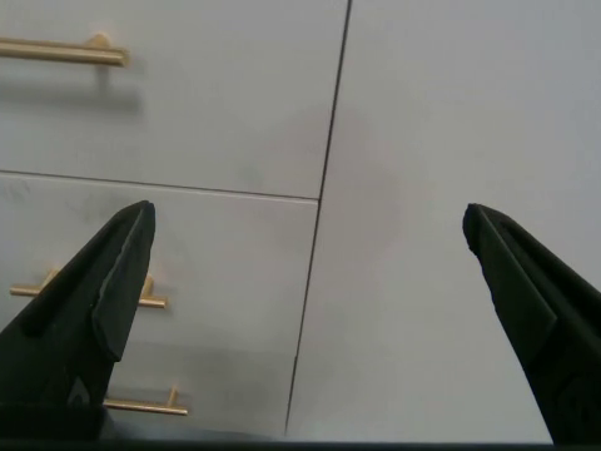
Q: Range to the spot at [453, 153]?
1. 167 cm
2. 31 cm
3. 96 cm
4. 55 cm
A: 2. 31 cm
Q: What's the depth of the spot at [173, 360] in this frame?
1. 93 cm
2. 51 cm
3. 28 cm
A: 2. 51 cm
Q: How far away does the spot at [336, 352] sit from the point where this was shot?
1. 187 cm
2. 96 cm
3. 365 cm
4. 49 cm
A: 4. 49 cm
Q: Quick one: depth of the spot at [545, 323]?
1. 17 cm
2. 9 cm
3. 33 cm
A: 2. 9 cm
